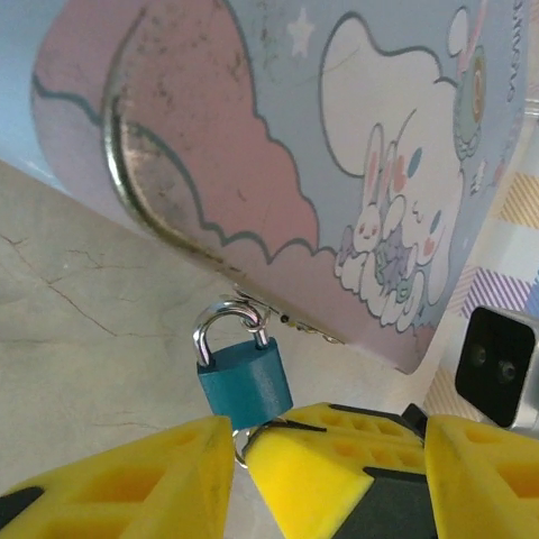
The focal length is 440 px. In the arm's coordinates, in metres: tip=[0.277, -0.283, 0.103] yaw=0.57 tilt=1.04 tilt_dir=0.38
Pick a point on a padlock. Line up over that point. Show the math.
Padlock: at (243, 376)
Where the gripper would land: (83, 308)
Gap right in the image: about 0.014 m
Gap up in the image: about -0.016 m
Image right, in the arm's axes = (cos(yaw), sin(yaw)) = (cos(0.57), sin(0.57)) = (0.842, 0.540)
Image up, in the arm's axes = (-sin(yaw), cos(yaw)) = (-0.540, 0.842)
Move = gap right * image right + gap up * image up = 0.014 * (0.842, 0.540) + (-0.016) * (-0.540, 0.842) = (0.020, -0.006) m
New position = tip + move = (0.277, -0.283) + (0.020, -0.006) = (0.297, -0.289) m
Length of the move = sqrt(0.020^2 + (-0.006)^2) = 0.021 m
Lined up before the move (within 0.02 m)? 0.021 >= 0.02, so no
